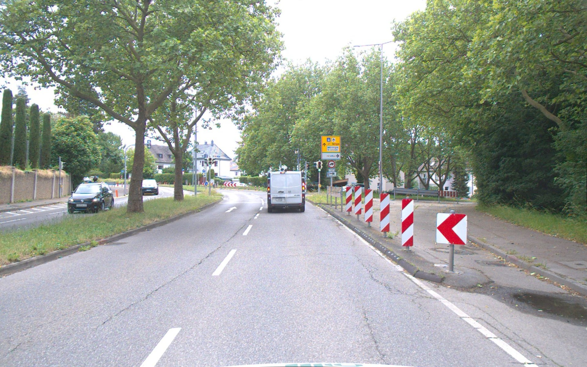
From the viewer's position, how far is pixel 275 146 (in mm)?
71996

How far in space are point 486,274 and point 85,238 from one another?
9183 millimetres

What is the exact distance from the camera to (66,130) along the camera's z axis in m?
49.4

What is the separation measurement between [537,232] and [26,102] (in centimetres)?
4017

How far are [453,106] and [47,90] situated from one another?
2306 cm

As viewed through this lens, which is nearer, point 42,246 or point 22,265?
point 22,265

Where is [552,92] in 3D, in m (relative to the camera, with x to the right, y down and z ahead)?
(11.60, -3.83, 22.53)

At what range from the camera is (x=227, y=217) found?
851 inches

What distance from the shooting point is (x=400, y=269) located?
8897mm

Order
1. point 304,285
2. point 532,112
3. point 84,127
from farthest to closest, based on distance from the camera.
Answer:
point 84,127
point 532,112
point 304,285

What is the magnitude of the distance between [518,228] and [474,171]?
38.2 feet

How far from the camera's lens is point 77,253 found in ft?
36.2

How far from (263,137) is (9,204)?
161ft

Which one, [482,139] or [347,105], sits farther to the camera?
[347,105]

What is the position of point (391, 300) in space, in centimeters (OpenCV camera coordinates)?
(123, 151, 655)

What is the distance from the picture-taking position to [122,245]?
40.3ft

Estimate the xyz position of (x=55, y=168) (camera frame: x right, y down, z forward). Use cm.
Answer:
(-2190, -100, 4456)

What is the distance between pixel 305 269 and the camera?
28.6 feet

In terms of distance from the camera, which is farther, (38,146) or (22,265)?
(38,146)

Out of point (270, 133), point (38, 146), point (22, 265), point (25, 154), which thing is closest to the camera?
point (22, 265)

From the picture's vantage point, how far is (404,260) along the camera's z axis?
9.44 m

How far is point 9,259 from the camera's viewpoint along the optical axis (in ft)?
29.1

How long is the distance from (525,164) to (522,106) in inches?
98.8
